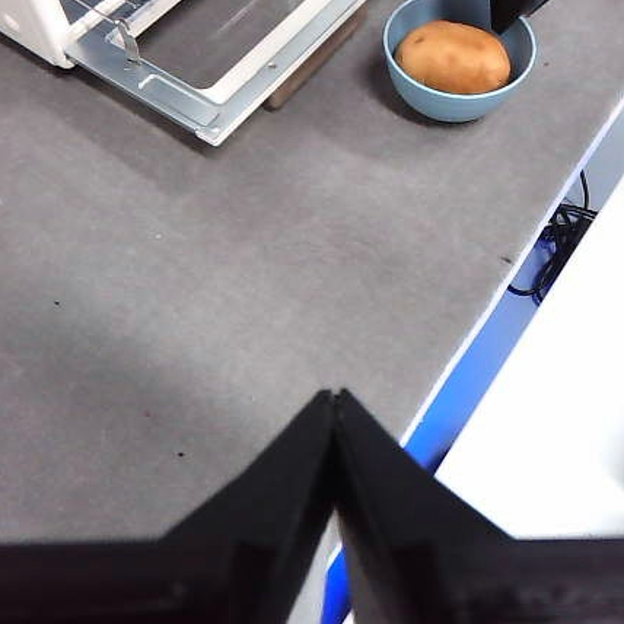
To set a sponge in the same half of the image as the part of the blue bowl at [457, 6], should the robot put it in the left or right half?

right

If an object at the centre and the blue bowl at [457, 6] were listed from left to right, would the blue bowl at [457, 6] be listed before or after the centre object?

after

